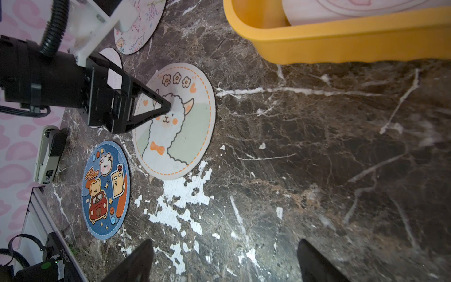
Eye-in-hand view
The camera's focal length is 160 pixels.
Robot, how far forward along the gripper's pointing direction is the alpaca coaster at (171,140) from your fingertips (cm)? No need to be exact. 16 cm
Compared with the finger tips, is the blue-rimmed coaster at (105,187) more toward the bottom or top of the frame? Top
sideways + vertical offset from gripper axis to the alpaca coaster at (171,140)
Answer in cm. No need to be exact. 9 cm left, 2 cm down
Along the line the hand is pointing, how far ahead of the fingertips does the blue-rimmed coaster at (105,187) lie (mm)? 183 mm
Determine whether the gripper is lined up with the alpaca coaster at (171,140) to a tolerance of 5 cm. No
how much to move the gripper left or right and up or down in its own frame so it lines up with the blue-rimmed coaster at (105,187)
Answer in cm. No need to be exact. 24 cm left, 13 cm down
